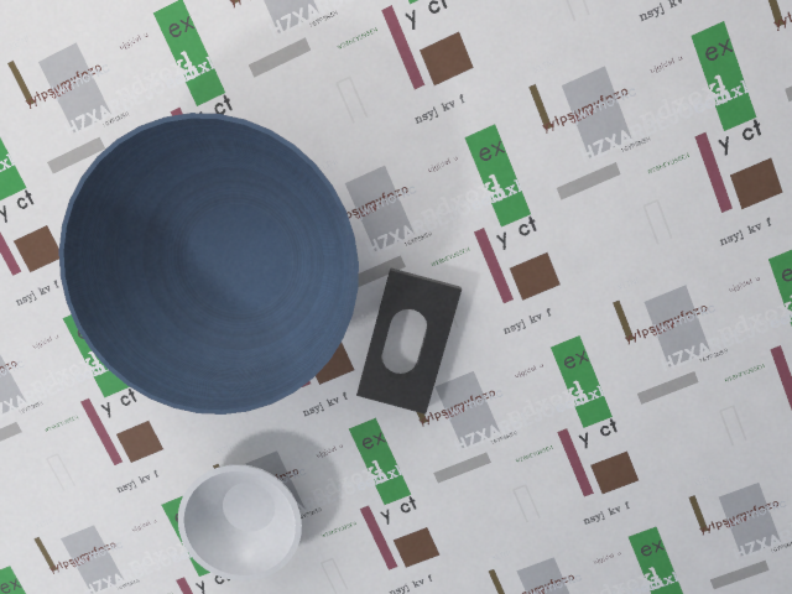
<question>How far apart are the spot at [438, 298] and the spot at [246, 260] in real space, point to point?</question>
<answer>13.5 cm</answer>
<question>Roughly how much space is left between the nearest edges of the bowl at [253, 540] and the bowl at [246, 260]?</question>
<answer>5.8 cm</answer>
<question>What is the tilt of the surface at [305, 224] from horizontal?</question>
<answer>36 degrees</answer>
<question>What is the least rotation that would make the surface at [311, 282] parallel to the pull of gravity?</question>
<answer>54 degrees</answer>
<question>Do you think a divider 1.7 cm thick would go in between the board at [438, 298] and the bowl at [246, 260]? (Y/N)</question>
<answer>Y</answer>
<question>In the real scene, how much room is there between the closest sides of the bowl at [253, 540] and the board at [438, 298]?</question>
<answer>7.9 cm</answer>
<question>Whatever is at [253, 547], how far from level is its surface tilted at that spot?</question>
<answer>42 degrees</answer>
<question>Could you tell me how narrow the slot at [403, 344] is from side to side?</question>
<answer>2.5 cm</answer>
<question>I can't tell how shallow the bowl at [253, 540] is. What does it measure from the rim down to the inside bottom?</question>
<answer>2.3 cm</answer>
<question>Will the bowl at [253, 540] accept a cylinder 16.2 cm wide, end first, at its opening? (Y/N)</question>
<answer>N</answer>
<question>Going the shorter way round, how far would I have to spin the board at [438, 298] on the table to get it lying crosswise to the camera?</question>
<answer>75 degrees</answer>
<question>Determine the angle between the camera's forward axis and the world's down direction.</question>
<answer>10 degrees</answer>
